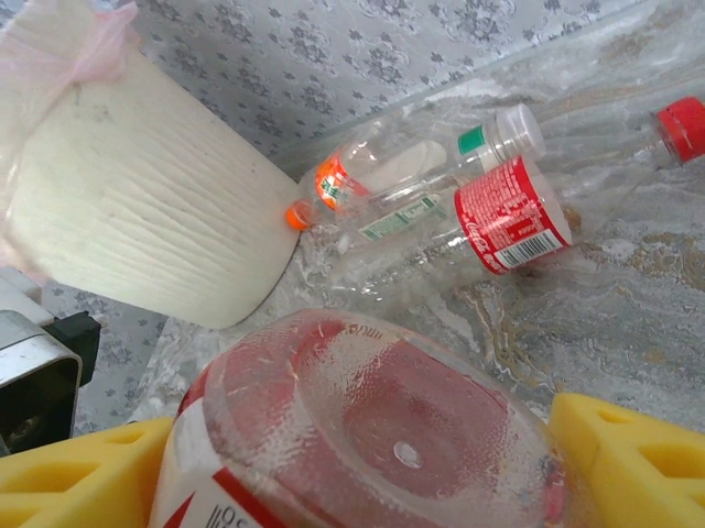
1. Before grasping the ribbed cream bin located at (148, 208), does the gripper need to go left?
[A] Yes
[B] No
A
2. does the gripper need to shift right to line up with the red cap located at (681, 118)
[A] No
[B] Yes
B
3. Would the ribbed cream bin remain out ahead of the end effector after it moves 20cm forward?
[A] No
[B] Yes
B
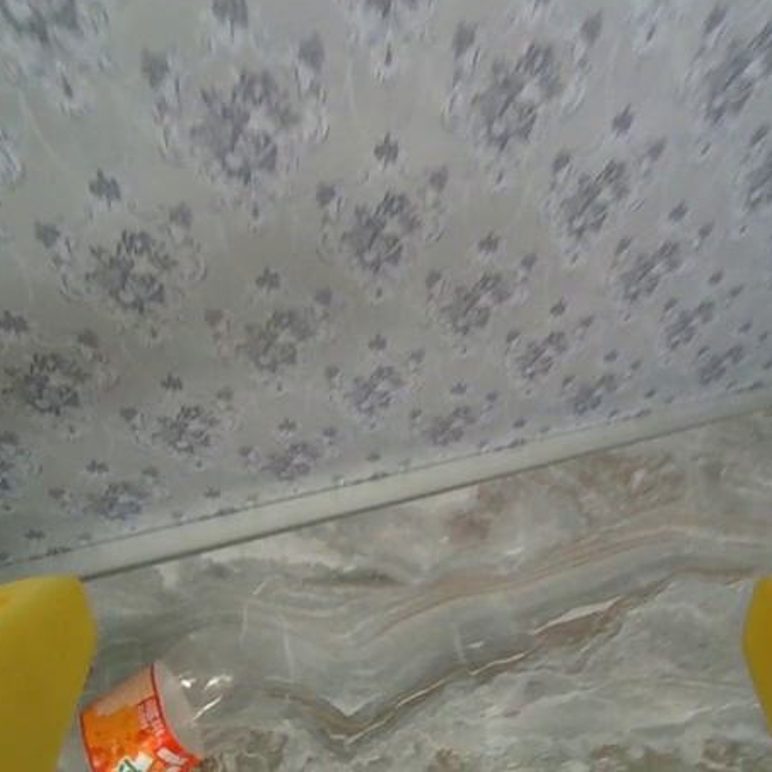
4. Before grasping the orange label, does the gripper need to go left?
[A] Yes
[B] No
A
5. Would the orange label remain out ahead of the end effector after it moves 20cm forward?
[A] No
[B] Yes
A
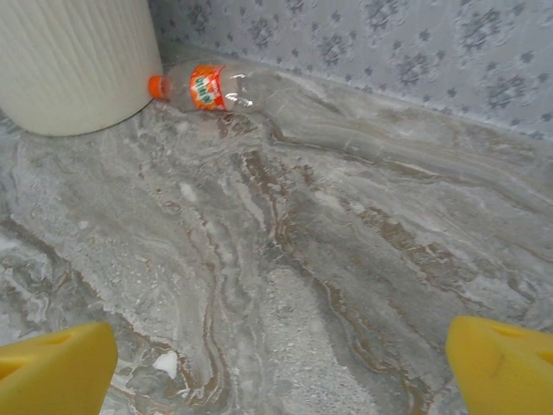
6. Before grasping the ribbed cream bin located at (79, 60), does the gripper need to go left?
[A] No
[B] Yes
B
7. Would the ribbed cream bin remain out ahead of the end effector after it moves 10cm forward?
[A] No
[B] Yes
B
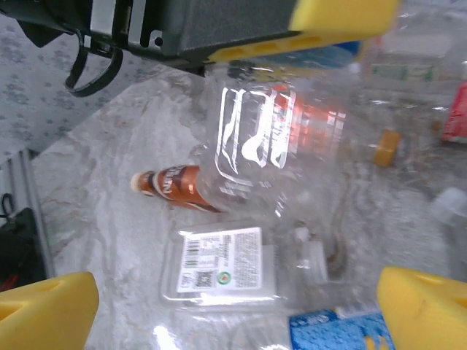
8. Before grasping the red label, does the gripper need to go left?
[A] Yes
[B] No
B
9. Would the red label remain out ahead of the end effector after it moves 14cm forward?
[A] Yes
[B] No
A
